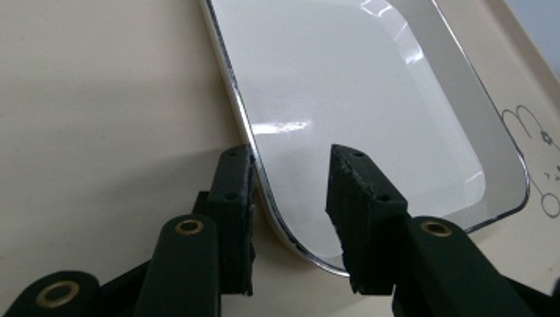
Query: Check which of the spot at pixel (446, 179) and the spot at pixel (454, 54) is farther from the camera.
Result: spot at pixel (454, 54)
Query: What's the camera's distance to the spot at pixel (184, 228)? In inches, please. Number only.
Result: 2.7
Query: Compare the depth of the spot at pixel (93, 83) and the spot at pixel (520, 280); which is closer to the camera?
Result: spot at pixel (93, 83)
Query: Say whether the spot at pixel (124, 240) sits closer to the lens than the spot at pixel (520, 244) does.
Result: Yes
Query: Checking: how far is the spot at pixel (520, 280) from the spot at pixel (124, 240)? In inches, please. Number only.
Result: 7.4
